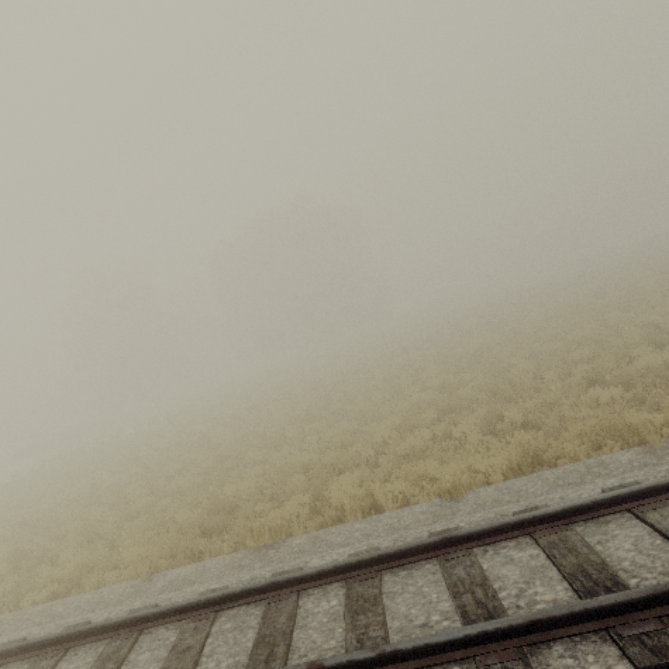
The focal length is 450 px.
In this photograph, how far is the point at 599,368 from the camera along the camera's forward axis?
11611 mm

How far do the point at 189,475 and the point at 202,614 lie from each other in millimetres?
8496

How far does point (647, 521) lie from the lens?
5.03 metres

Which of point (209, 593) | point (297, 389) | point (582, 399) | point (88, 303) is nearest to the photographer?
point (209, 593)

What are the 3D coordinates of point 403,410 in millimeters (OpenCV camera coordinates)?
(1913, 2222, 13257)

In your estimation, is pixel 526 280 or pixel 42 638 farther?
pixel 526 280

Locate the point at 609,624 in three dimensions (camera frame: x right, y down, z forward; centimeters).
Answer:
(217, 234, 383)

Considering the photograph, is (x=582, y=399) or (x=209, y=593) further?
(x=582, y=399)

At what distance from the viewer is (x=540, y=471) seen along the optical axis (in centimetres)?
803

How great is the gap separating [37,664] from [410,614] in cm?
489

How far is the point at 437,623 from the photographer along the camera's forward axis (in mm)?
4428

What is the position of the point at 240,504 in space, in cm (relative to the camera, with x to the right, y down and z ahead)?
(-223, 396, 1021)

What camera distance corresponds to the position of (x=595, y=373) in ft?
38.2

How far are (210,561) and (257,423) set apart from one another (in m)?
12.2

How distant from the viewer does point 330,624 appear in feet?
15.8

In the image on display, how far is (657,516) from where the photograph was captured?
5067mm

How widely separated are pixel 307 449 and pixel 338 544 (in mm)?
6400

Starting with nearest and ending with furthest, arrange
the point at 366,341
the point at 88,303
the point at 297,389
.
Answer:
the point at 297,389 → the point at 366,341 → the point at 88,303

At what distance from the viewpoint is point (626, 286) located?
23.4 meters

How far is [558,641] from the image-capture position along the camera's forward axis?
3.89 m

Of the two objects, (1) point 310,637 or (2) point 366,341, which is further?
(2) point 366,341
